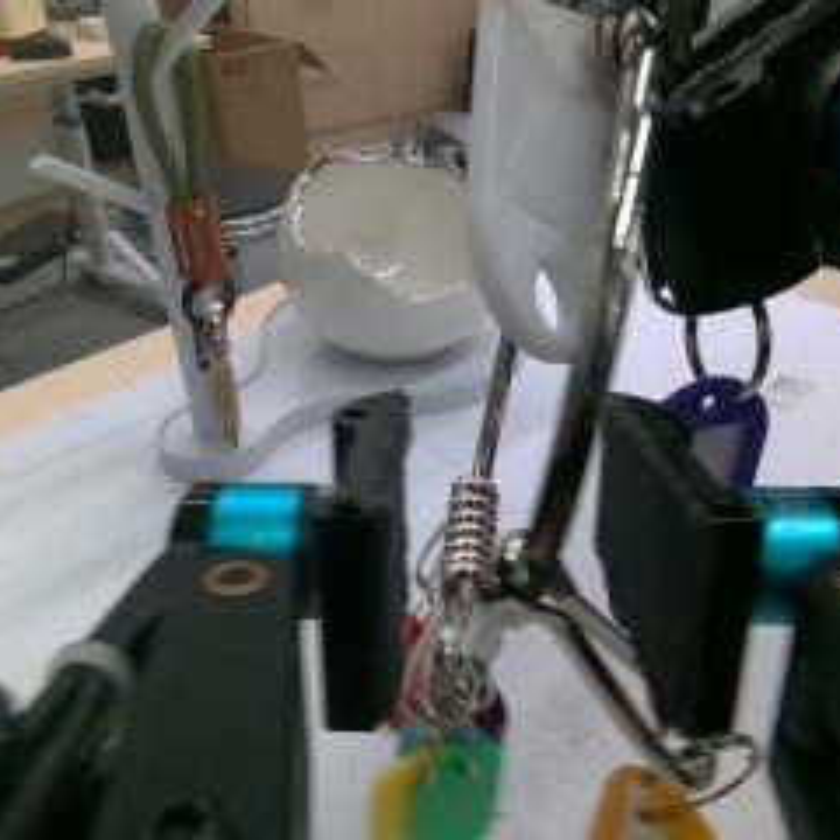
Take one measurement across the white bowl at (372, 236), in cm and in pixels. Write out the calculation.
Real size: about 12.5 cm
Opposite edges: (360, 154), (394, 361)
Size in the image = sqrt((394 - 360)^2 + (361 - 154)^2) = 210 px
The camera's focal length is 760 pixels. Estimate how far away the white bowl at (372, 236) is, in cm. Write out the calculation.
Depth = focal length * real size / size in the image = 760 * 12.5 / 210 = 45.2 cm
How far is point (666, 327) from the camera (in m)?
0.516
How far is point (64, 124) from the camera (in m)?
1.782
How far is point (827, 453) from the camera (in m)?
0.402
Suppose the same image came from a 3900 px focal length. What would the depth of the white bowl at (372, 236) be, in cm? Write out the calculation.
Depth = focal length * real size / size in the image = 3900 * 12.5 / 210 = 232.1 cm
